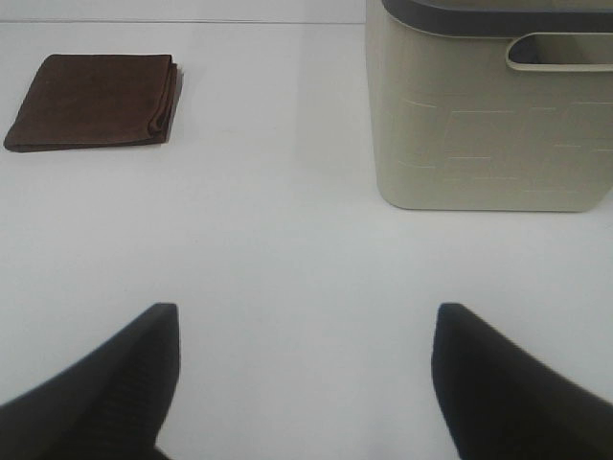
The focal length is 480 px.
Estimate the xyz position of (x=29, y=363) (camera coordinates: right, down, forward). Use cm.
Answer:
(-21.2, 11.5, 37.0)

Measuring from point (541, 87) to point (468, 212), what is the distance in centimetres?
15.2

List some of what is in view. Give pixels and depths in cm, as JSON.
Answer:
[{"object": "brown folded cloth towel", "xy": [91, 101], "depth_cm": 55.4}]

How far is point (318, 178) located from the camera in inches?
19.33

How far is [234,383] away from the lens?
35.7 cm

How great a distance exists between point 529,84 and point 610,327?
203 mm

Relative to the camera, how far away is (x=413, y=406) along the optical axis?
0.344m

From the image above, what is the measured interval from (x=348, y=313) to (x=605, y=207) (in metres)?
0.271

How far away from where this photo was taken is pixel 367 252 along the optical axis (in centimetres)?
43.0

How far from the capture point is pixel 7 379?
14.28 inches

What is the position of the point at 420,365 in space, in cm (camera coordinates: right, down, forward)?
(8.6, 11.5, 36.3)

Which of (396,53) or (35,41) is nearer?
(396,53)

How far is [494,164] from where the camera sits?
39.7 centimetres

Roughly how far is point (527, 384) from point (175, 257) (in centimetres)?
38.2

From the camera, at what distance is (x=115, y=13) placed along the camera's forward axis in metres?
0.708

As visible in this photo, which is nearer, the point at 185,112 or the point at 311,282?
the point at 311,282

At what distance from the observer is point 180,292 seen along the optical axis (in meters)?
0.407

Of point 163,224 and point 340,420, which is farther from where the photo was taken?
point 163,224
